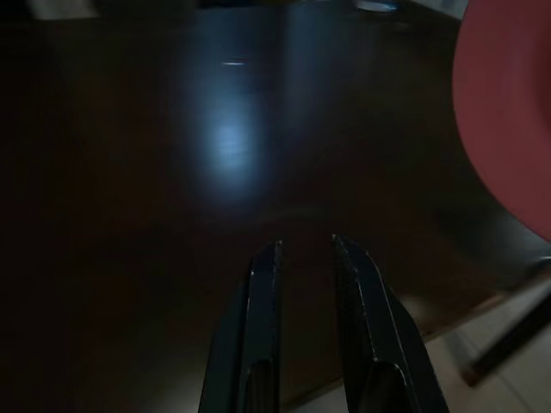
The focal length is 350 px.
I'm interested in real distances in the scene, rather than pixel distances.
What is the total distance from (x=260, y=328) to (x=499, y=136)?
206mm

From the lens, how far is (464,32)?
201mm

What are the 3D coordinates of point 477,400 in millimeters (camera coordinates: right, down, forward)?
(454, 451, 799)

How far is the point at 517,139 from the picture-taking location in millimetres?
204

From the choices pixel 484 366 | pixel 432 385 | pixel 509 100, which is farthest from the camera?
pixel 484 366

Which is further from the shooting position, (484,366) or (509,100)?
(484,366)

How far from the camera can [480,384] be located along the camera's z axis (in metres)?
0.823

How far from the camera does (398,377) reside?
64 millimetres

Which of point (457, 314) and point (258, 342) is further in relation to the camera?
point (457, 314)

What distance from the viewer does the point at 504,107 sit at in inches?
8.20

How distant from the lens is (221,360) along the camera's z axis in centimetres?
6.8

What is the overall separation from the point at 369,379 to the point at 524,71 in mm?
213

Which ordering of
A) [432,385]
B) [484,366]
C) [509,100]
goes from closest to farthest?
[432,385], [509,100], [484,366]

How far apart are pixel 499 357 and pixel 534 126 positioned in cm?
78.9

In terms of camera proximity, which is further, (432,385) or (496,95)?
(496,95)

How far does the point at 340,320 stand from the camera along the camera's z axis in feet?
0.293

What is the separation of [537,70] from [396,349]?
0.215 metres

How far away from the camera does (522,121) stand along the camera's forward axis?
20.3 cm

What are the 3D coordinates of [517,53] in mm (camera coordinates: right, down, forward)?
(139, -87, 204)

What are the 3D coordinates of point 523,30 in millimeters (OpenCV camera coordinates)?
(142, -101, 204)

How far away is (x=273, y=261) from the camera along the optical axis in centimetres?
9.3

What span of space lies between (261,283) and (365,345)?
27 mm
